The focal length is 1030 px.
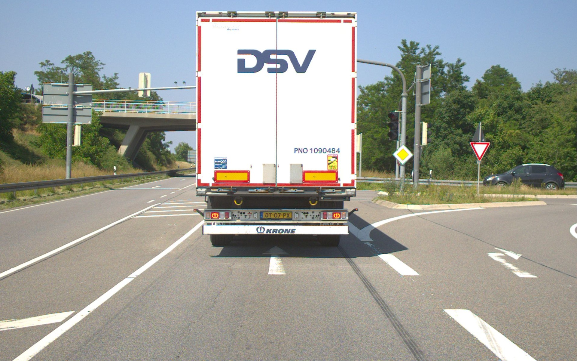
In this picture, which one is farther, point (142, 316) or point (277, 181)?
point (277, 181)

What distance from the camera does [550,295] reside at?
39.1ft

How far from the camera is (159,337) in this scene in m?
8.85

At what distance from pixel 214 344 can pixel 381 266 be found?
6951 millimetres

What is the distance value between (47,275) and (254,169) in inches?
165

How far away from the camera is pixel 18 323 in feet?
30.9

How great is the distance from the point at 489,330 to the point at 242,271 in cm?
540

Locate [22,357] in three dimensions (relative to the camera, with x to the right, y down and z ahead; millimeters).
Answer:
(-1976, 1346, 7711)

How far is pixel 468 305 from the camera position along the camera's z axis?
1097cm

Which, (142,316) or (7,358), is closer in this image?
(7,358)

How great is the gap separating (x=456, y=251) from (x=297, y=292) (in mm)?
6725

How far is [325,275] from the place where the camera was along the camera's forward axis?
13.8 m

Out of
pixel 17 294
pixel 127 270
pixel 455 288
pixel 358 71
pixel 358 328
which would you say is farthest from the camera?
pixel 358 71

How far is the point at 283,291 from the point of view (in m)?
12.0

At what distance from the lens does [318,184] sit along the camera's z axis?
1623 centimetres

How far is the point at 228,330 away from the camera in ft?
30.3

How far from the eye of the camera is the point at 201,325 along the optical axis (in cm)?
949

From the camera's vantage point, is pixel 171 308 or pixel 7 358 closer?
pixel 7 358

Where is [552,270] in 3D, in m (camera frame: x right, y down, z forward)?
(3.79, 1.34, 14.72)

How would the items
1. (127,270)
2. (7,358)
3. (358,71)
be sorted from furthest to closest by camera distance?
1. (358,71)
2. (127,270)
3. (7,358)

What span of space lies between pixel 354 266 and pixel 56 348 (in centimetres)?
749

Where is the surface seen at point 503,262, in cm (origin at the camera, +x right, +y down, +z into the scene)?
(335, 131, 1587)

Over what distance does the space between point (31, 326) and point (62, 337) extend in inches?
26.3
